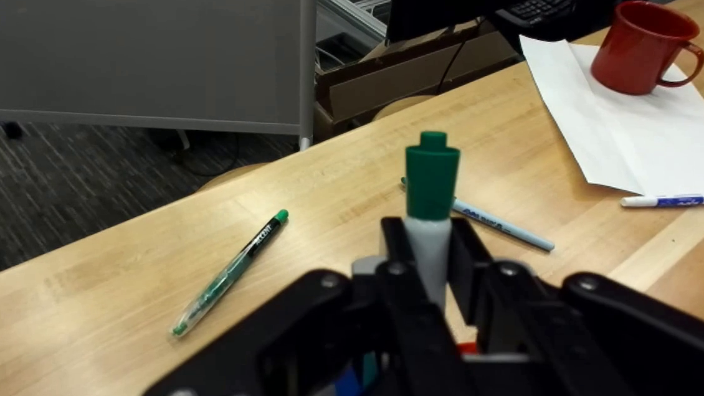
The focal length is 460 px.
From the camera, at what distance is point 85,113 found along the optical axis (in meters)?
1.46

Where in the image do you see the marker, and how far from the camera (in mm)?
(428, 245), 158 mm

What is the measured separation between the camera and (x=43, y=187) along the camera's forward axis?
1810mm

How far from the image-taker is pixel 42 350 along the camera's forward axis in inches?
12.30

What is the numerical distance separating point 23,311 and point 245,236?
0.549 ft

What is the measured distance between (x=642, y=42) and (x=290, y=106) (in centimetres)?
116.7

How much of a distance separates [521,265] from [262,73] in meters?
1.42

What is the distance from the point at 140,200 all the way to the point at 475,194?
1.66 m

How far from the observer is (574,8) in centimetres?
128.0

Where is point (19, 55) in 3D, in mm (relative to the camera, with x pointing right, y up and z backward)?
(-951, 407, -1295)

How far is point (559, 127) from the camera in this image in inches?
20.30

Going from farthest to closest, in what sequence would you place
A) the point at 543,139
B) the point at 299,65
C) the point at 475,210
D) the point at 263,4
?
the point at 299,65 > the point at 263,4 > the point at 543,139 > the point at 475,210

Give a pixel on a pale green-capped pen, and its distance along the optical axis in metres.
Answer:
(501, 225), 0.408 metres

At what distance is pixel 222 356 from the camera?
9.0 cm

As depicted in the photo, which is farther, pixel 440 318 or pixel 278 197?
pixel 278 197

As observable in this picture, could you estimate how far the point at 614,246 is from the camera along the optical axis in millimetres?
414

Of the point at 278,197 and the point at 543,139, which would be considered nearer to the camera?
the point at 278,197

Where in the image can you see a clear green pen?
(230, 275)

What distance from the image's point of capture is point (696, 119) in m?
0.55

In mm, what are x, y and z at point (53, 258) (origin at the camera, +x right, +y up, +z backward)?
(-237, -48, -360)
